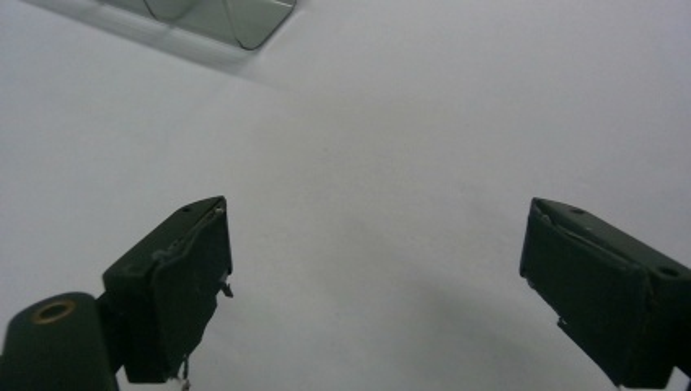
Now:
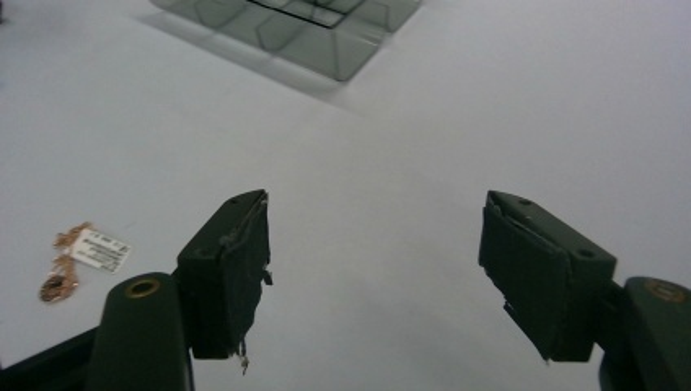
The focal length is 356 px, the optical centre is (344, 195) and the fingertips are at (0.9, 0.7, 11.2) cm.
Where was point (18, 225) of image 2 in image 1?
out of view
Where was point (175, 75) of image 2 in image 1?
[50, 57]
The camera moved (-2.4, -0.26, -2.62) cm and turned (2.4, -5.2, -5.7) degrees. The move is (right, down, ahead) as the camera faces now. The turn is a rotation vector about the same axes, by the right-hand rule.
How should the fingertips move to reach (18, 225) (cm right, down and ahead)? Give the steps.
Match in image 1: out of view, so can't triangulate
Estimated depth ≈ 19.0 cm
Right of the camera ≈ -17.6 cm
Down from the camera ≈ 1.7 cm
From the fingertips = (right, down, depth) - fingertips = (-17.6, 1.7, 19.0) - (0.9, 0.7, 11.2) = (-18.5, 1.0, 7.8) cm
Is that point where the fingertips would close? no
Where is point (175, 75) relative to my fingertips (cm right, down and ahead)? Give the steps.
Match in image 1: (50, 57)
Lens distortion: small
Without the rotation = (50, 57) rotated by (-2.4, 5.2, 5.7) degrees = (118, 57)
Disparity in x = 118 - 175 = -57 px
Pixels from centre = 118 - 344 = -226 px
Depth = (focal length · move right - pixels from centre · move ahead) / disparity = (356 · (-2.4) - (-226) · (-2.62)) / (-57) = (-854.4 - 592.12) / (-57) = -1446.52 / (-57) = 25.4 cm
Right of the camera = (x - centre x) · depth / focal length = (175 - 344) · 25.4 / 356 = -12.1 cm
Down from the camera = (y - centre y) · depth / focal length = (75 - 195) · 25.4 / 356 = -8.6 cm
From the fingertips = (right, down, depth) - fingertips = (-12.1, -8.6, 25.4) - (0.9, 0.7, 11.2) = (-13.0, -9.3, 14.2) cm
Is that point where the fingertips would close? no
